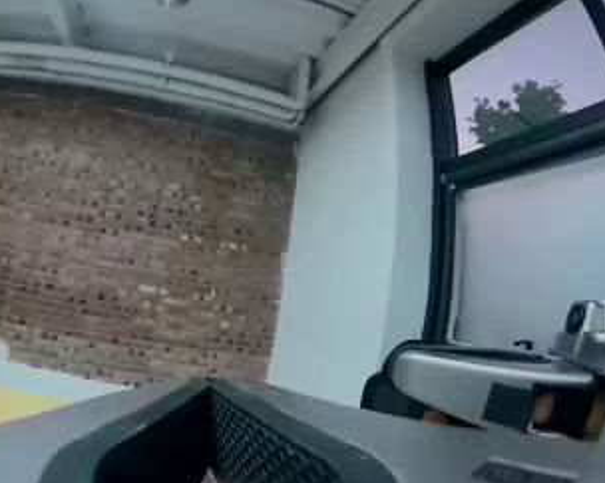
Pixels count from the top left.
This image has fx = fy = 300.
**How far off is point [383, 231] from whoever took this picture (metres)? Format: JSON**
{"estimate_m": 1.41}

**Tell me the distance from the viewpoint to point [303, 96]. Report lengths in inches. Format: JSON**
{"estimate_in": 77}

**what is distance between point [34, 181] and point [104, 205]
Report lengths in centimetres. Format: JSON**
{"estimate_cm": 54}

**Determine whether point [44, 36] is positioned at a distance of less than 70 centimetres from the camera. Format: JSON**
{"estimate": false}

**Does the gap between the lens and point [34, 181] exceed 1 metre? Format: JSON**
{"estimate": true}

